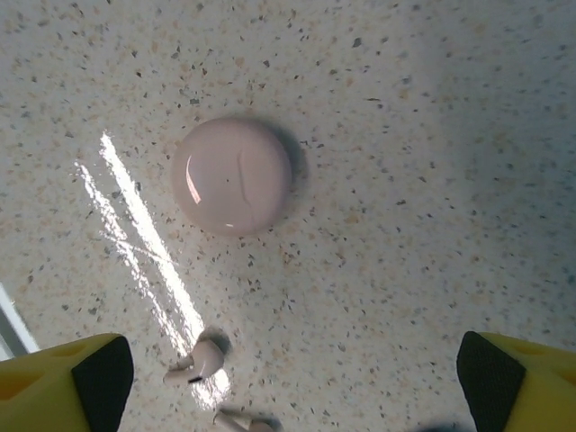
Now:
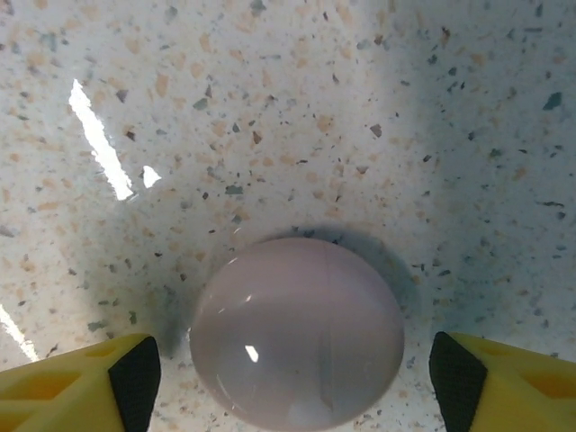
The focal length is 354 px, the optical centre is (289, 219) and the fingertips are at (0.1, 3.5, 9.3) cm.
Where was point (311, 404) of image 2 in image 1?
[239, 204]
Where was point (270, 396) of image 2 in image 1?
[215, 203]
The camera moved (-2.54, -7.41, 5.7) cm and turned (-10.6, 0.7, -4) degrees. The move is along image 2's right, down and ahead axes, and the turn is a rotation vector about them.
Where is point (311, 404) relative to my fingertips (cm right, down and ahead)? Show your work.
In image 1: (239, 204)
Lens distortion: small
Without the rotation = (239, 204) rotated by (10.6, -0.7, 4) degrees = (237, 133)
Disparity in y = 133 − 404 = -271 px
Pixels from centre = 133 − 219 = -86 px
Depth = (focal length × move down − pixels from centre × move ahead) ÷ disparity = (354 × (-7.41) − (-86) × 5.7) ÷ (-271) = (-2623.14 − (-490.2)) ÷ (-271) = -2132.94 ÷ (-271) = 7.9 cm
Right of the camera = (x − centre x) × depth ÷ focal length = (311 − 289) × 7.9 ÷ 354 = 0.5 cm
Down from the camera = (y − centre y) × depth ÷ focal length = (404 − 219) × 7.9 ÷ 354 = 4.1 cm
Offset = (right, down, depth) − fingertips = (0.5, 4.1, 7.9) − (0.1, 3.5, 9.3) = (0.4, 0.6, -1.4) cm
Between the fingers? yes
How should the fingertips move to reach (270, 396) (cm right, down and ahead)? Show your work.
In image 1: (215, 203)
Lens distortion: small
Without the rotation = (215, 203) rotated by (10.6, -0.7, 4) degrees = (212, 130)
Disparity in y = 130 − 396 = -266 px
Pixels from centre = 130 − 219 = -89 px
Depth = (focal length × move down − pixels from centre × move ahead) ÷ disparity = (354 × (-7.41) − (-89) × 5.7) ÷ (-266) = (-2623.14 − (-507.3)) ÷ (-266) = -2115.84 ÷ (-266) = 8.0 cm
Right of the camera = (x − centre x) × depth ÷ focal length = (270 − 289) × 8.0 ÷ 354 = -0.4 cm
Down from the camera = (y − centre y) × depth ÷ focal length = (396 − 219) × 8.0 ÷ 354 = 4.0 cm
Offset = (right, down, depth) − fingertips = (-0.4, 4.0, 8.0) − (0.1, 3.5, 9.3) = (-0.5, 0.5, -1.3) cm
Between the fingers? yes
